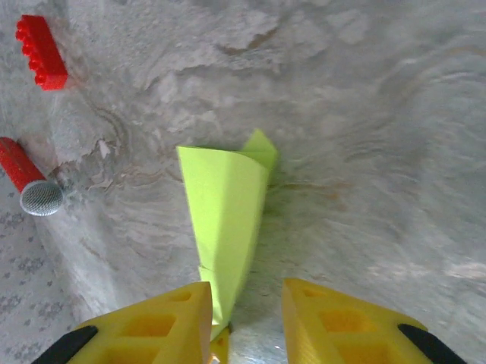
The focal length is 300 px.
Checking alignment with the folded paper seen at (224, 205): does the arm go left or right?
Left.

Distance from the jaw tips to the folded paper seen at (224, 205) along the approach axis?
9.2 centimeters.

